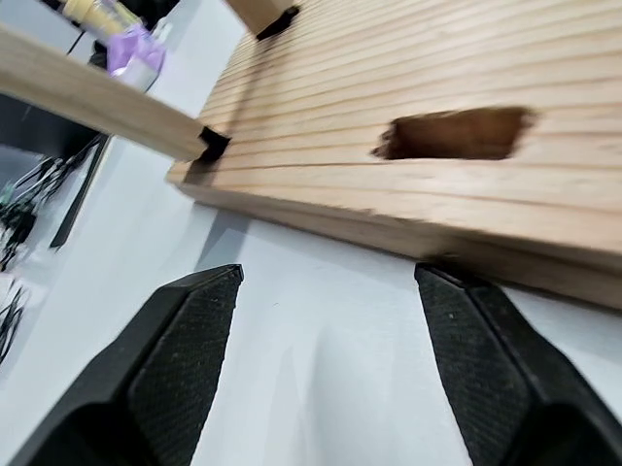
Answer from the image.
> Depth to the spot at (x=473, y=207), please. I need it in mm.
around 70 millimeters
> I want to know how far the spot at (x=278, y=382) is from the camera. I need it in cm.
around 11.5 centimeters
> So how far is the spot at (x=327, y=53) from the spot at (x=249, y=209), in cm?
around 8.5 centimeters
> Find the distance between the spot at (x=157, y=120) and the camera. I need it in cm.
around 15.2 centimeters
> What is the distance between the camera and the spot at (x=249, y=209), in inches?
around 6.2 inches
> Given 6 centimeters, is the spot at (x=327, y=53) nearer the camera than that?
nope
